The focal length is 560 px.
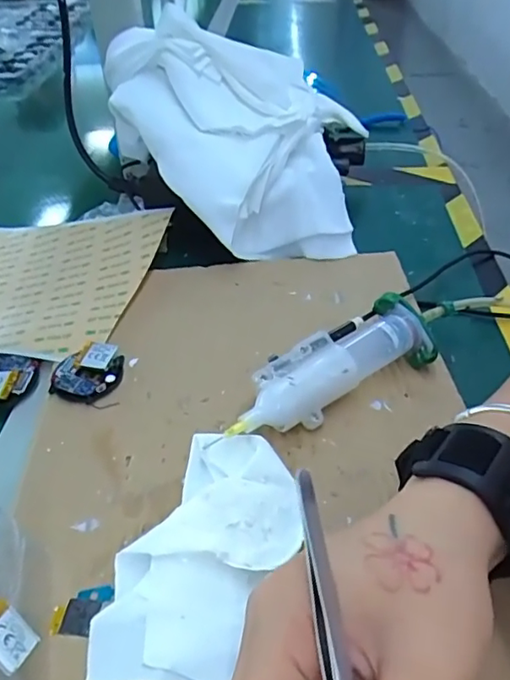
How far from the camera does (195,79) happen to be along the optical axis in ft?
1.47

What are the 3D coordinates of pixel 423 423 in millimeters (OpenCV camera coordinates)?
(97, 48, 324)

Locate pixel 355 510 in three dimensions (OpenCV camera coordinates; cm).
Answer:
(5.0, 8.5, 28.2)

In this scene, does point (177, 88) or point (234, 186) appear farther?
point (177, 88)

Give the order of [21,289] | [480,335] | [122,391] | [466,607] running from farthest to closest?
[21,289]
[480,335]
[122,391]
[466,607]

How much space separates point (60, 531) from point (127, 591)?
51 mm

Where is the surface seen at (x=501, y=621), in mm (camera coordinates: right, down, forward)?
(104, 118, 241)

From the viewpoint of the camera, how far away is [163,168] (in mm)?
441

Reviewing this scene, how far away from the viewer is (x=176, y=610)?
0.24 metres

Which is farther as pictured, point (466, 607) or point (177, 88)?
point (177, 88)

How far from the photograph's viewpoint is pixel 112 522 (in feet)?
0.92

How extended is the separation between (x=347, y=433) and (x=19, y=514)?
176 millimetres

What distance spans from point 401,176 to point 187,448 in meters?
0.40

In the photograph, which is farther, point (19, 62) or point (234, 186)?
point (19, 62)

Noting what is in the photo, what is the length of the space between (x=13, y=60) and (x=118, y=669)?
3.514 feet

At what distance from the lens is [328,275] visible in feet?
1.39

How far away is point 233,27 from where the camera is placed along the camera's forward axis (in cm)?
161.5

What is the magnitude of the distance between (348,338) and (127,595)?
0.18 metres

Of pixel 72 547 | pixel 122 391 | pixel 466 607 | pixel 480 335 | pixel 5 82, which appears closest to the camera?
pixel 466 607

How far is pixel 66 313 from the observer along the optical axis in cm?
40.4

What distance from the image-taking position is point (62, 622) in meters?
0.25

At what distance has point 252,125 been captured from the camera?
438 mm

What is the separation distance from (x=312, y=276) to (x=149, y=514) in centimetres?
21.8
